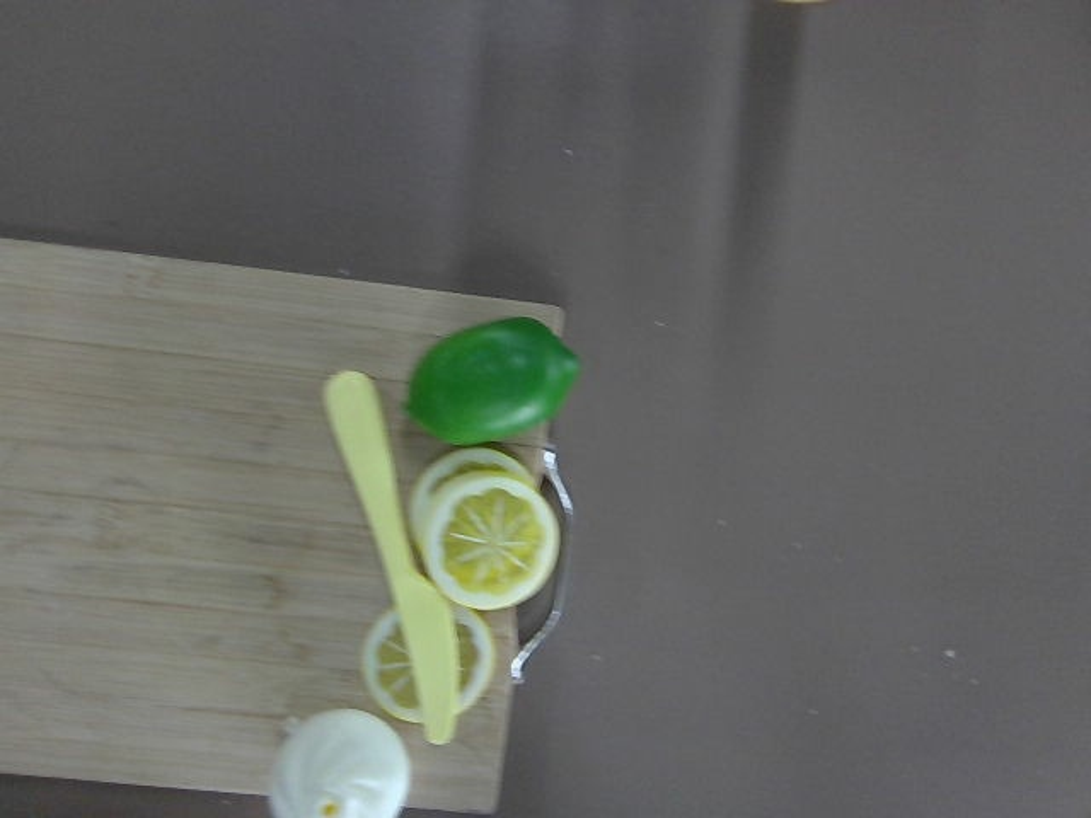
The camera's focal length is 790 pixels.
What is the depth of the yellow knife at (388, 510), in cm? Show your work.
Real size ≈ 16.7 cm
Endpoints: (347, 372), (454, 726)
Apparent size = sqrt((454 - 347)^2 + (726 - 372)^2) = 370 px
Distance = focal length * real size / apparent size = 790 * 16.7 / 370 = 35.7 cm
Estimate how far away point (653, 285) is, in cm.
37.2
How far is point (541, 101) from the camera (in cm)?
36.4
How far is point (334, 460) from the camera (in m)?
0.352
